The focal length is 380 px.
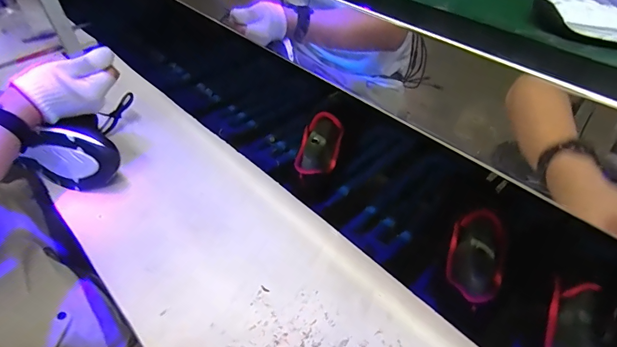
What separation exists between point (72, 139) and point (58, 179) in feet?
0.34

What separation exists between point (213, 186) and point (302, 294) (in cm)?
22.5

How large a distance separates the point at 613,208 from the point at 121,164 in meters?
0.66

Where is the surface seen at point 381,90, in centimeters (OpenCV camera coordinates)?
(20.1, -22.6, 103.4)

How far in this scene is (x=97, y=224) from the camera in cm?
57.5

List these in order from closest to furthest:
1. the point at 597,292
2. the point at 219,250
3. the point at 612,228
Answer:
the point at 612,228
the point at 597,292
the point at 219,250

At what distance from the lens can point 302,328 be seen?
44.2cm

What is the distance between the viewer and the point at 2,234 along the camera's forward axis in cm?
68.8

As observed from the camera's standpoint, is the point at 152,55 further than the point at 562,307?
Yes

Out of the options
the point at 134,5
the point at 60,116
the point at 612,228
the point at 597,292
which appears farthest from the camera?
the point at 134,5

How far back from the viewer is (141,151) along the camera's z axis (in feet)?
2.17

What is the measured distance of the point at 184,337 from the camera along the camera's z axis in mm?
442

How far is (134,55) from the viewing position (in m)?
1.04

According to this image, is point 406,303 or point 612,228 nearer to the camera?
point 612,228

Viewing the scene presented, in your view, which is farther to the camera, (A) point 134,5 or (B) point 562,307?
(A) point 134,5

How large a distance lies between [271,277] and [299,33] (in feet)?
1.89

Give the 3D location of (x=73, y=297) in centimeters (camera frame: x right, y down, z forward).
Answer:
(-37.8, 20.1, 64.5)

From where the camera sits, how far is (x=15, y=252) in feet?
2.21

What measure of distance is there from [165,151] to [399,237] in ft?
1.37

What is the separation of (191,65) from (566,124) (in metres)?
0.94

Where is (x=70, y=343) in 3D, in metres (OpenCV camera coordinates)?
(-0.376, 0.269, 0.631)

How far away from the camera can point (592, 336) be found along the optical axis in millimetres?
382

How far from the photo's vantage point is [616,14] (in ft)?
0.99
